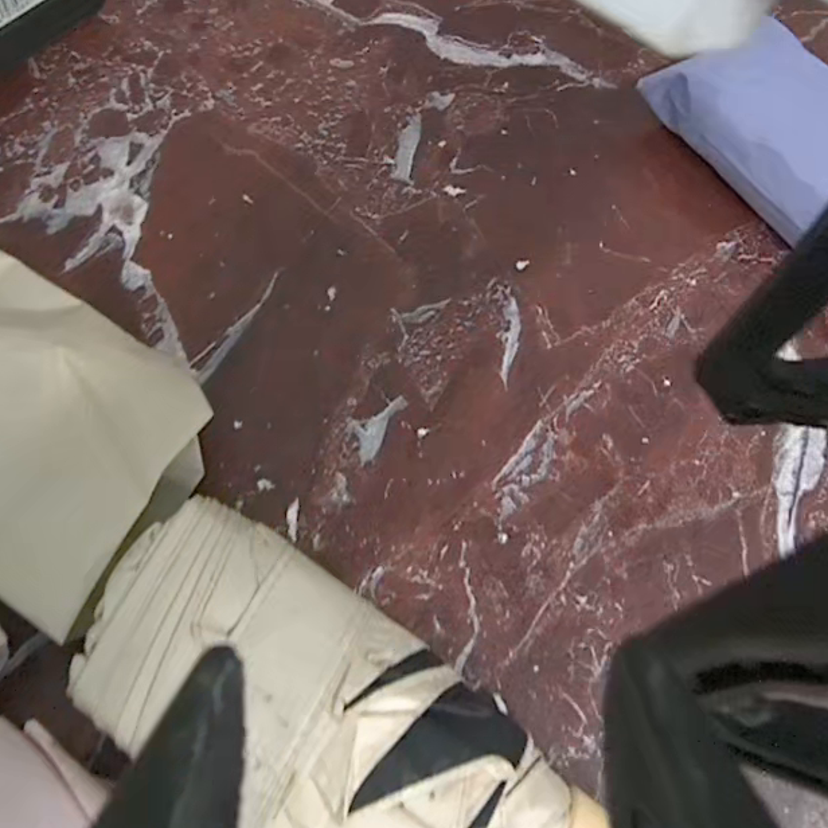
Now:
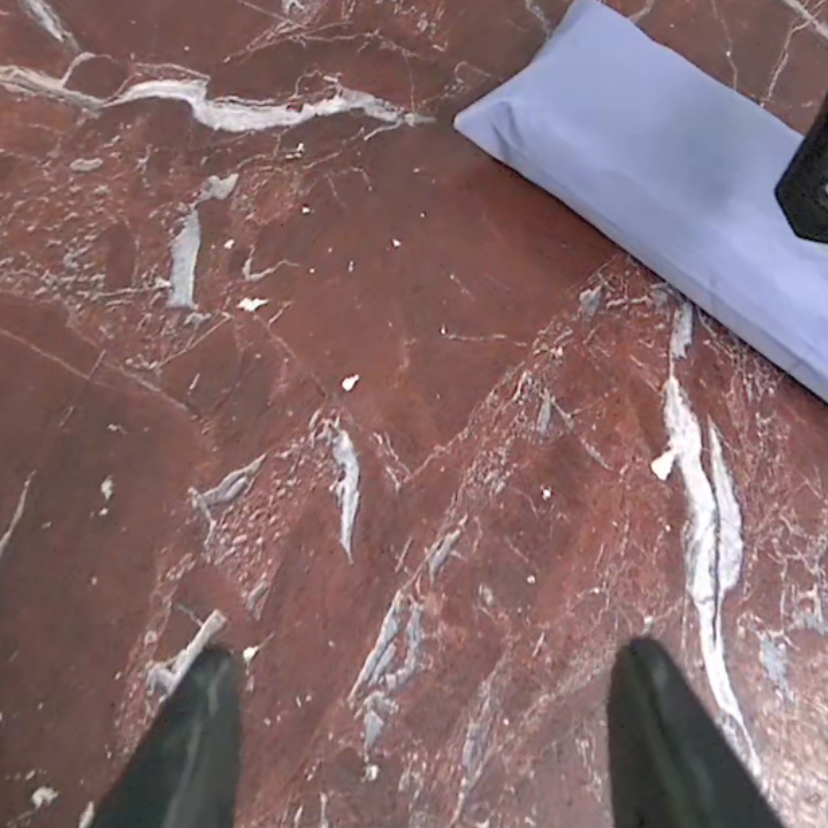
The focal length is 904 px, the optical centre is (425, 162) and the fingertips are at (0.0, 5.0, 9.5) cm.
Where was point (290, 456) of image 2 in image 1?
[469, 305]
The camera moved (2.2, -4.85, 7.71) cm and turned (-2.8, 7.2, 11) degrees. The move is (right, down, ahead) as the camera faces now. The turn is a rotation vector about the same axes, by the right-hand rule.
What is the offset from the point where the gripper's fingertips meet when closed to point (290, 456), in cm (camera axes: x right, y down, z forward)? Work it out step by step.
Match in image 1: (469, 305)
Lens distortion: small
Corrected for the turn = (469, 305) rotated by (2.8, -7.2, -11) degrees = (378, 260)
Parallax in y = 260 − 456 = -196 px
Pixels from centre = 260 − 162 = 98 px
Depth = (focal length × move down − pixels from centre × move ahead) ÷ parallax = (904 × (-4.85) − 98 × 7.71) ÷ (-196) = (-4384.4 − 755.58) ÷ (-196) = -5139.98 ÷ (-196) = 26.2 cm
Right of the camera ≈ -3.9 cm
Down from the camera ≈ 8.0 cm
From the fingertips = (right, down, depth) − fingertips = (-3.9, 8.0, 26.2) − (0.0, 5.0, 9.5) = (-3.9, 3.0, 16.7) cm
Between the fingers? no
